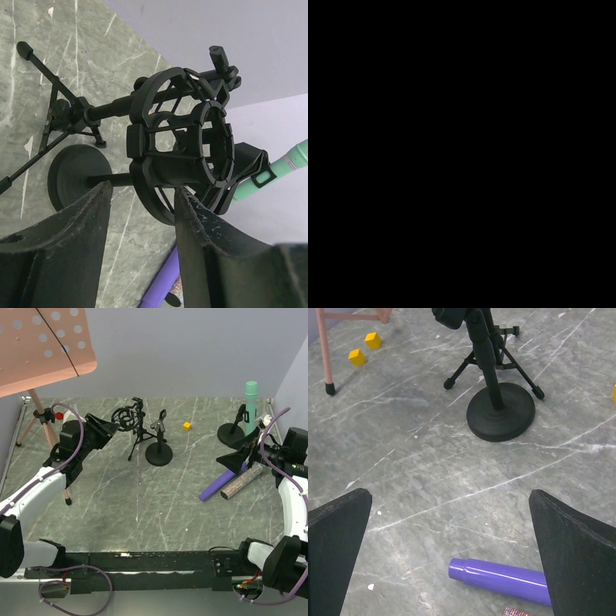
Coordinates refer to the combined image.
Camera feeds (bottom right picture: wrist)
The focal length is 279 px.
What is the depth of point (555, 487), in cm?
37.2
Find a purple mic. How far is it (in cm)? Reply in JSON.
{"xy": [499, 576], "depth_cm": 31.4}
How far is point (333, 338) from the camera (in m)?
0.73
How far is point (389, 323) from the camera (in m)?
0.69
